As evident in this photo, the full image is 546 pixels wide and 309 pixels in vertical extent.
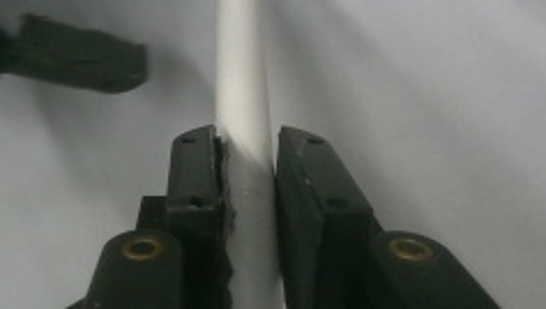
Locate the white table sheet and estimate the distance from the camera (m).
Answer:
(457, 98), 0.187 m

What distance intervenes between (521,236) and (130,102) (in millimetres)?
146

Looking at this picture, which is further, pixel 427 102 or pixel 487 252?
pixel 427 102

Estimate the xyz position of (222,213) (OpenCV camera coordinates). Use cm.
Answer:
(-0.8, 0.9, 8.1)

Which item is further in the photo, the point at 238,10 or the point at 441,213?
the point at 441,213

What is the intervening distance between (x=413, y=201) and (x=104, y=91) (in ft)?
0.35

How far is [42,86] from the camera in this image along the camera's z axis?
20.8 centimetres

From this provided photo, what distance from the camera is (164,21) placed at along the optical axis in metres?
0.21

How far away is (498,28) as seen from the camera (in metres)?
0.20

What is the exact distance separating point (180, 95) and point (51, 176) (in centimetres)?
6.1

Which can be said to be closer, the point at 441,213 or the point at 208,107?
the point at 441,213

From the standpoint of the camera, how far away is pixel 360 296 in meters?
0.08

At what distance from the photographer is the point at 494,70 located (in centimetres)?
19.0

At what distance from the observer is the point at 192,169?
0.272ft

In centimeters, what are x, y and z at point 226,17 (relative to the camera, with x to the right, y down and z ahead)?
(-1.0, -3.0, 10.8)

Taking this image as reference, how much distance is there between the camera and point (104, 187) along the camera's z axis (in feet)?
0.61

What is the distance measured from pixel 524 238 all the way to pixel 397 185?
0.130 feet

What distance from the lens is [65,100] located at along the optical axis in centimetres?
20.4

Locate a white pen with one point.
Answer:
(243, 77)
